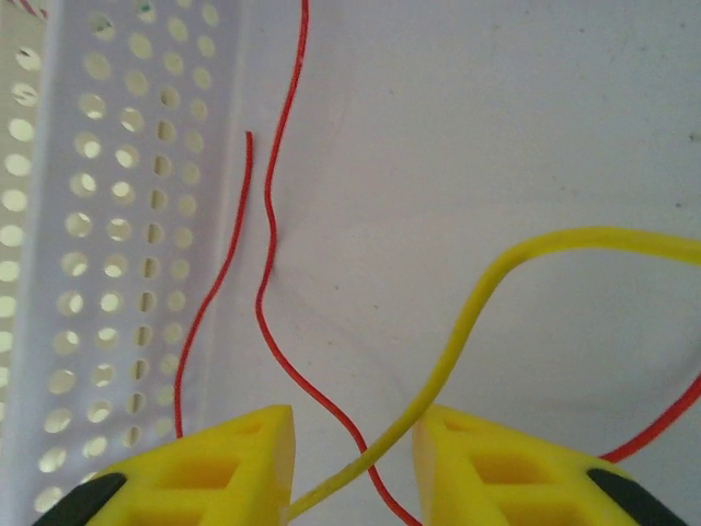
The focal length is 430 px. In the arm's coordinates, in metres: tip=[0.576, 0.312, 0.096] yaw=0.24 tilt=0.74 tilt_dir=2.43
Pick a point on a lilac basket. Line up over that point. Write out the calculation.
Lilac basket: pixel (98, 219)
Spot straight below the gripper: (438, 384)
Offset right in the picture ≈ -0.111 m
Offset up in the picture ≈ 0.060 m
Picture right, in the arm's axes = (cos(yaw), sin(yaw)) = (cos(0.24), sin(0.24)) = (0.971, 0.238)
Picture up, in the arm's axes = (-sin(yaw), cos(yaw)) = (-0.238, 0.971)
Move = offset right * picture right + offset up * picture up = -0.111 * (0.971, 0.238) + 0.060 * (-0.238, 0.971) = (-0.122, 0.032) m
New position = tip + move = (0.576, 0.312) + (-0.122, 0.032) = (0.454, 0.344) m
Length of the move = sqrt((-0.122)^2 + 0.032^2) = 0.126 m
Lined up already (within 0.02 m)? 0.126 >= 0.02, so no
